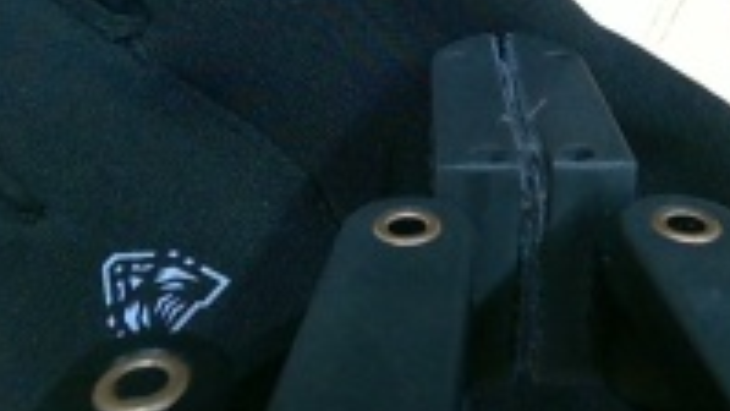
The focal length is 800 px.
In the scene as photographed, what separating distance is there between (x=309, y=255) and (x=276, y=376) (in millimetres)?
64

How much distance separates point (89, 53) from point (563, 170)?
9.5cm

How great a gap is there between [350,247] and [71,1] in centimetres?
9.9

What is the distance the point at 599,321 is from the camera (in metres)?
0.084

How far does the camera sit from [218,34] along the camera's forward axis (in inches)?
5.75

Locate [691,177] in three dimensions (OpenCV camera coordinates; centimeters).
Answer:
(6.1, -0.5, 14.4)

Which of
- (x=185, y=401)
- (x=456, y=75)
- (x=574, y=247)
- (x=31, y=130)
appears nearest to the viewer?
(x=185, y=401)

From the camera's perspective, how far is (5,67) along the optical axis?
0.136m

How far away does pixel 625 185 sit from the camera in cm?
8.2

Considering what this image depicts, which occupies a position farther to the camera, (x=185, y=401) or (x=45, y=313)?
(x=45, y=313)

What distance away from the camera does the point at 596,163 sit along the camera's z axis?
8.1 centimetres

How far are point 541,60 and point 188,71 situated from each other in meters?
0.067

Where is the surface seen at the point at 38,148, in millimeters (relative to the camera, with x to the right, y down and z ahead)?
(-51, -9, 131)

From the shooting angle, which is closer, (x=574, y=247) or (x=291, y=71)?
(x=574, y=247)

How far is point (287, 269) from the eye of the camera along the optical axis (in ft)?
0.424

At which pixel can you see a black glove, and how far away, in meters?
[34, 23], 0.143 meters

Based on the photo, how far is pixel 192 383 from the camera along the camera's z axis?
0.064m

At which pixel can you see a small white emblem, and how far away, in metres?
[163, 291], 0.123 metres

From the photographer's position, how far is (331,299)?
0.069m
